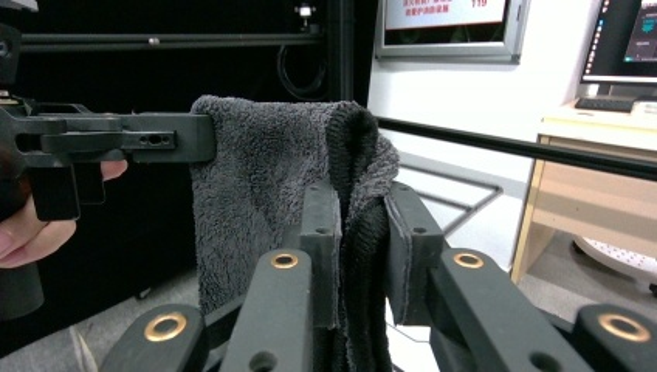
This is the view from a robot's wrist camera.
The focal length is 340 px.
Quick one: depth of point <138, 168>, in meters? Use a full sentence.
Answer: Point <138, 168> has a depth from the camera of 1.158 m.
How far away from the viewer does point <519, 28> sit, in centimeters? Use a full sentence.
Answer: Along the camera's viewing axis, point <519, 28> is 112.5 cm out.
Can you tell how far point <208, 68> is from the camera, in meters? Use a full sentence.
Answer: The distance from the camera to point <208, 68> is 1.199 m.
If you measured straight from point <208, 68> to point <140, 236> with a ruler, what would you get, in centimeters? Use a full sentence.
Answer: Between point <208, 68> and point <140, 236>, the distance is 66.3 cm.
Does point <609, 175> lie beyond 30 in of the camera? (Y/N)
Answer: Y
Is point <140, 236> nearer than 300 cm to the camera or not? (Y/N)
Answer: Y
